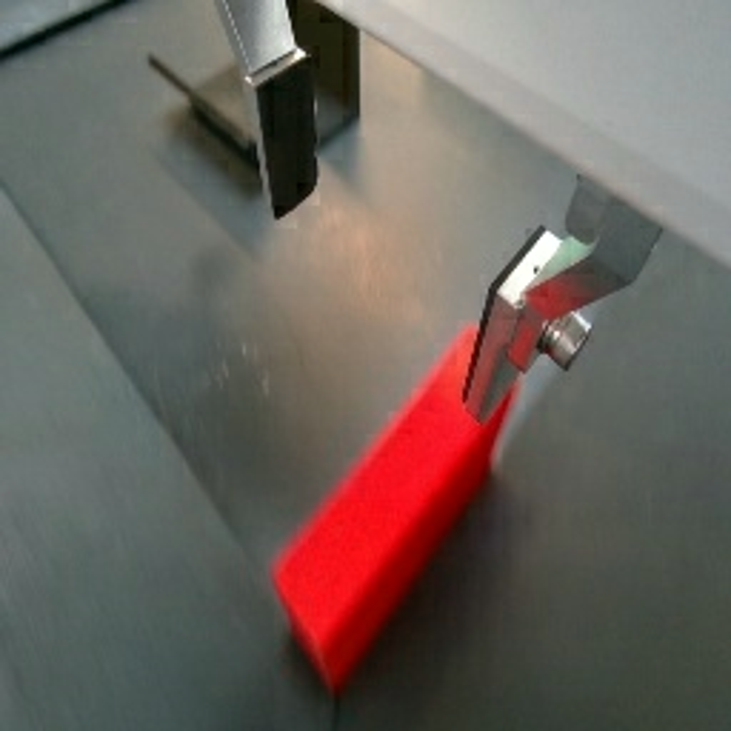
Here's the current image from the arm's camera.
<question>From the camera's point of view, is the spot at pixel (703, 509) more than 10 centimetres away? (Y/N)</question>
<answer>Y</answer>
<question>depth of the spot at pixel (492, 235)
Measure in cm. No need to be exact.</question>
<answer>About 29 centimetres.</answer>
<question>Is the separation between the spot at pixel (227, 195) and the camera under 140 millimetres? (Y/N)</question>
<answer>N</answer>
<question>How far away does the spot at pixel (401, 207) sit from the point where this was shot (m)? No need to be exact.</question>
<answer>The depth is 0.30 metres.</answer>
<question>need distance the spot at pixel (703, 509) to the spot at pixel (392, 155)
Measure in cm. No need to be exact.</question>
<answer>I'd say 25 centimetres.</answer>
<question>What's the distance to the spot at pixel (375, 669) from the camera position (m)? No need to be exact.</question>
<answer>The spot at pixel (375, 669) sits about 0.17 metres away.</answer>
